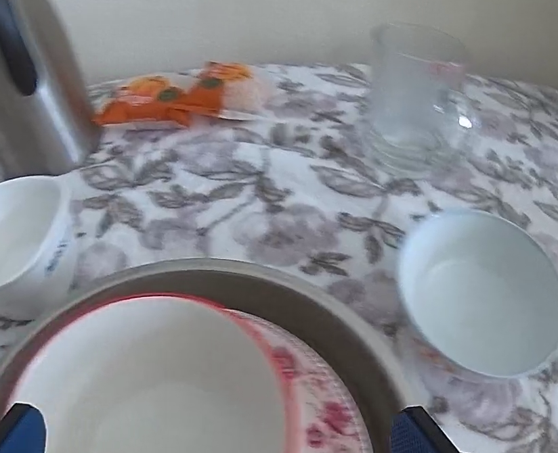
distance camera the grey metal pan located at (342,322)
A rough figure will do.
~20cm

I'd like the distance from the camera to the steel jug located at (16,58). A rough figure will do.
~25cm

Please determine whether the flowered tablecloth located at (273,208) is closer to the camera than point (134,273). Return a boolean.
False

does point (120,288) exceed 30cm in distance from the camera
Return a boolean.
False

